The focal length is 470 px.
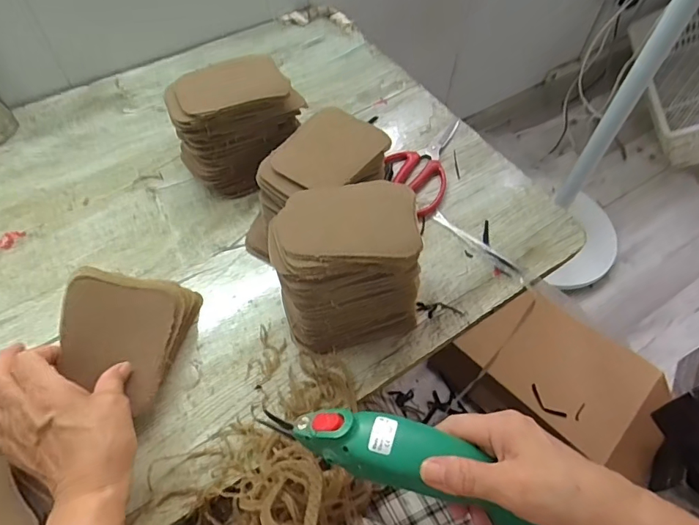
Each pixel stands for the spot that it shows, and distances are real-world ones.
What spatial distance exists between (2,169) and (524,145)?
1377 mm

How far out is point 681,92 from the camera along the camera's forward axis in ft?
5.052

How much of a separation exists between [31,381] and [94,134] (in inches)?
16.46

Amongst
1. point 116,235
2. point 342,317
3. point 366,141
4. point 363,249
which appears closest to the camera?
point 363,249

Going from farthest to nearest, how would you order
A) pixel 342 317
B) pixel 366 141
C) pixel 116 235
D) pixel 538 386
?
1. pixel 538 386
2. pixel 116 235
3. pixel 366 141
4. pixel 342 317

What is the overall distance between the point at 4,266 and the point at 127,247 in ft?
0.427

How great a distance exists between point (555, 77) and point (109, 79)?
136.2cm

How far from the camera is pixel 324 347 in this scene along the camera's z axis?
0.460m

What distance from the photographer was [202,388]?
1.475ft

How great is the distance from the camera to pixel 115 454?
1.088 feet

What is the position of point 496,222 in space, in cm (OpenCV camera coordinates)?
(17.9, -4.9, 57.6)

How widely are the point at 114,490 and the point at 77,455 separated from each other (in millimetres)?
35

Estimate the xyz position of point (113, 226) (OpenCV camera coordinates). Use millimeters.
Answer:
(-277, -43, 557)

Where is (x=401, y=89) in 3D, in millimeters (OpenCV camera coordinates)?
(79, -260, 715)

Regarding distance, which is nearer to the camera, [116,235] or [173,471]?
[173,471]

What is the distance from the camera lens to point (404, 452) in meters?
0.318

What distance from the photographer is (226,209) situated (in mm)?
577

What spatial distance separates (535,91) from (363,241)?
1411mm

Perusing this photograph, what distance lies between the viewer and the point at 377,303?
448 mm

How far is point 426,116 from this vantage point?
68.3 centimetres

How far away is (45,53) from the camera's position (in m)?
0.669

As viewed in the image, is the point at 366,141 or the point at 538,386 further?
the point at 538,386

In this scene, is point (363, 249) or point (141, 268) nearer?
point (363, 249)
